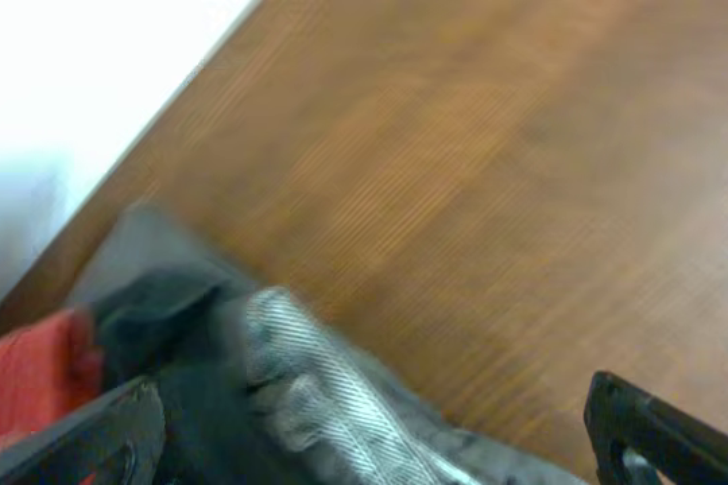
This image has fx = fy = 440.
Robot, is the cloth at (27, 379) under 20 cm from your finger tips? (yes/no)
Yes.

